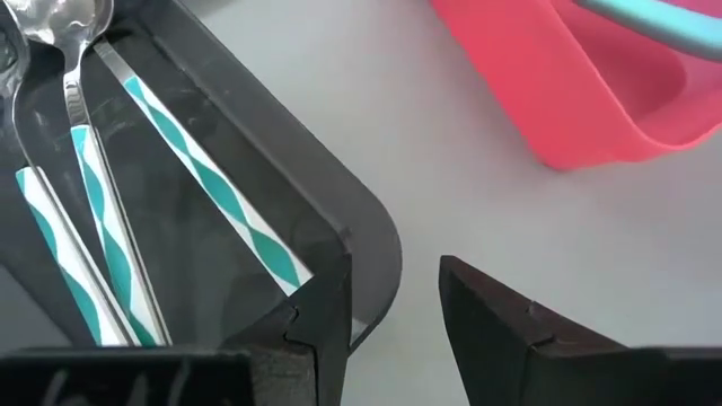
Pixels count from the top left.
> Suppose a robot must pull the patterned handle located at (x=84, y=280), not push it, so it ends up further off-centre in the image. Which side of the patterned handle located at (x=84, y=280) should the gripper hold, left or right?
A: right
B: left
B
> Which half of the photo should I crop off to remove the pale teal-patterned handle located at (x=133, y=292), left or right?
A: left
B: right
A
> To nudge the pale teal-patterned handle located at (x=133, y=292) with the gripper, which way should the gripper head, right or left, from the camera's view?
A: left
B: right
A
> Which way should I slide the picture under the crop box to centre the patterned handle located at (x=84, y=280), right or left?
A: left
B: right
B
